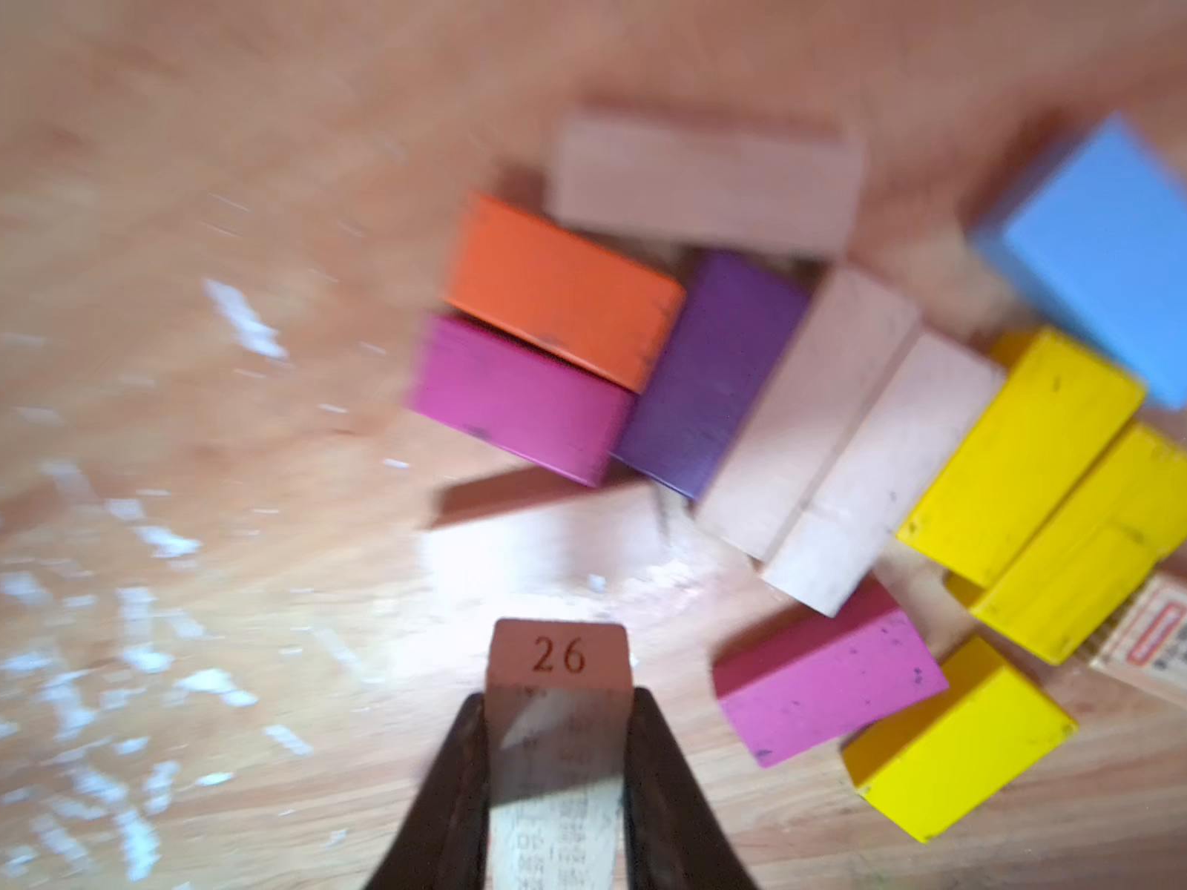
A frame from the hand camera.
On a slide of this picture viewed from its printed side, which way from the plain wooden block at (943, 384) is the purple wooden block at (735, 325), left or right?

left

If we want the magenta block at (493, 387) and the purple wooden block at (735, 325) less likely to touch, which way should the purple wooden block at (735, 325) be nudged sideways in the picture, right or left?

right

Suppose the magenta block at (493, 387) slid a tiny bit left within the picture. Would its on-screen distance from the plain wood block at (854, 335) grow?

yes

